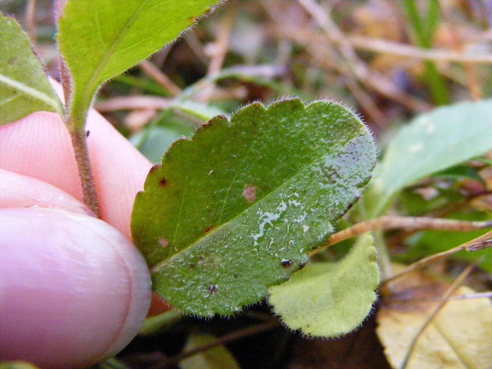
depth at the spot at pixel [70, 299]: 5.2 cm.
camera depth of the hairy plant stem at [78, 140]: 6.1 cm.
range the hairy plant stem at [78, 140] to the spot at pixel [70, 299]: 1.8 cm.
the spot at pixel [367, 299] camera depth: 5.3 cm.
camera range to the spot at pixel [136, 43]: 5.7 cm.
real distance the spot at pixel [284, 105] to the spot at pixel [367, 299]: 2.0 cm.
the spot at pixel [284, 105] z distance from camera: 5.6 cm.
